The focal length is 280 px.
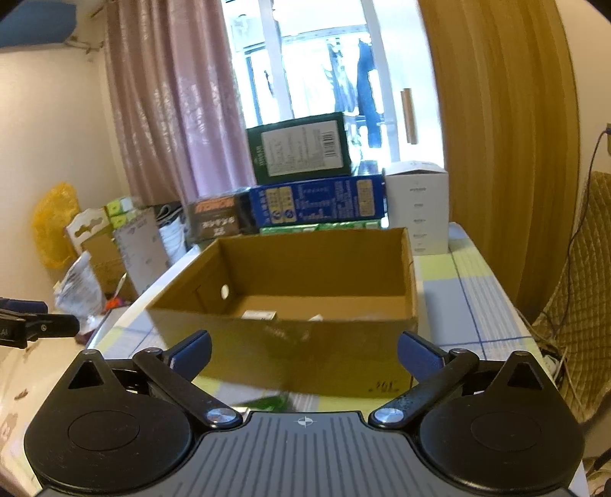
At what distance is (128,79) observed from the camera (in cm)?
138.8

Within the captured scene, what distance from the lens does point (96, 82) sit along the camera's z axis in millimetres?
1412

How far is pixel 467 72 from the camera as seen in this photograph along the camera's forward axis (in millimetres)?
513

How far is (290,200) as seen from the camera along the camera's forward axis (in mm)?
580

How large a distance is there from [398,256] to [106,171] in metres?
2.13

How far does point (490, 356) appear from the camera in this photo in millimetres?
312

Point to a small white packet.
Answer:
(259,314)

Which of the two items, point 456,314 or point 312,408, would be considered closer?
point 312,408

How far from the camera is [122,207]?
130.9 centimetres

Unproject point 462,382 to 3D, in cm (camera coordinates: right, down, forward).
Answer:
(4.7, 3.5, 6.8)

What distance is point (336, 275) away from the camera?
48.2 cm

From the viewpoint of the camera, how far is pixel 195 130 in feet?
4.92

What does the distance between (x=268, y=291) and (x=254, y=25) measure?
2544 mm

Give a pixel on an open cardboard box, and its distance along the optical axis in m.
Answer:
[344, 344], 0.271 m

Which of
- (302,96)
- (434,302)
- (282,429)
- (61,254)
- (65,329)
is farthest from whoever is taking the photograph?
(302,96)

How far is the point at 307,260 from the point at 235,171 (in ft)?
4.29

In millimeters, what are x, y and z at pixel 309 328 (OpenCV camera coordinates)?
(8, 62, 271)

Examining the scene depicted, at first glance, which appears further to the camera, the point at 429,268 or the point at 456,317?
the point at 429,268

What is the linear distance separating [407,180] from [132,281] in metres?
1.22
